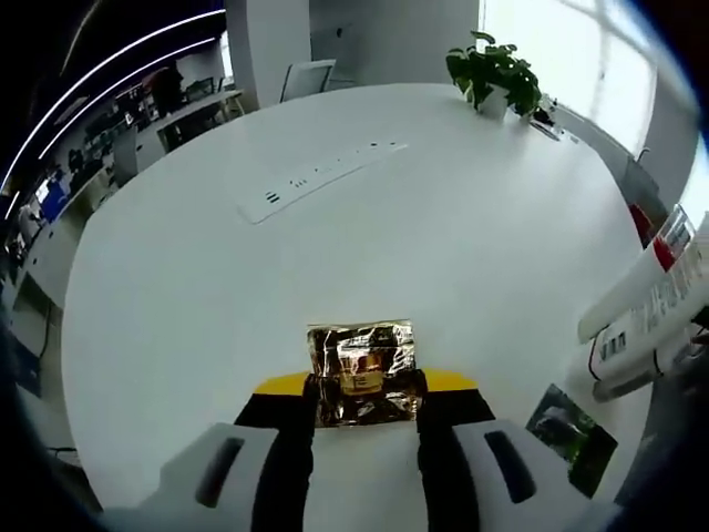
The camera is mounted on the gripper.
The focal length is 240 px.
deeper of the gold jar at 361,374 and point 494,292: Point 494,292
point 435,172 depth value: 31 cm
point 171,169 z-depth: 39 cm
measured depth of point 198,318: 17 cm
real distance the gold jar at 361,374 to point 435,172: 29 cm
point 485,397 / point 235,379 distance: 19 cm
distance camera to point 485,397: 13 cm
